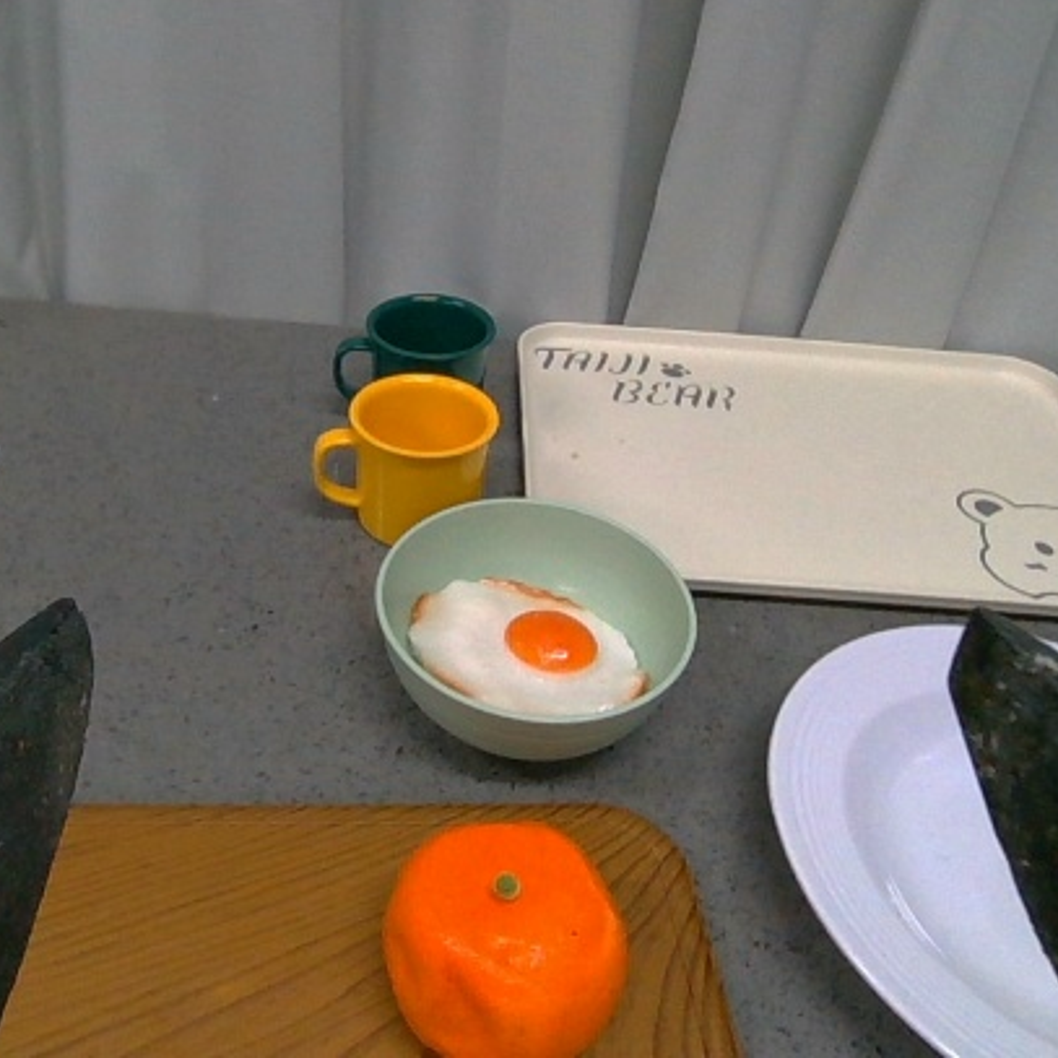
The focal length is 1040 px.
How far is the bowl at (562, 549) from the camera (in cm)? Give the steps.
Real size ≈ 13.2 cm
Edges: (389, 556), (663, 693)
Size in the image = √((663 − 389)² + (693 − 556)²) = 306 px
Depth = focal length × real size ÷ size in the image = 1040 × 13.2 ÷ 306 = 44.9 cm
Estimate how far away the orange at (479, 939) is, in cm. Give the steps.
Real size ≈ 7.2 cm
Edges: (383, 939), (625, 939)
Size in the image = 625 − 383 = 242 px
Depth = focal length × real size ÷ size in the image = 1040 × 7.2 ÷ 242 = 30.9 cm
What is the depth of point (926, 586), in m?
0.545
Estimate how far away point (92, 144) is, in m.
0.697
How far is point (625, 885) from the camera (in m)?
0.375
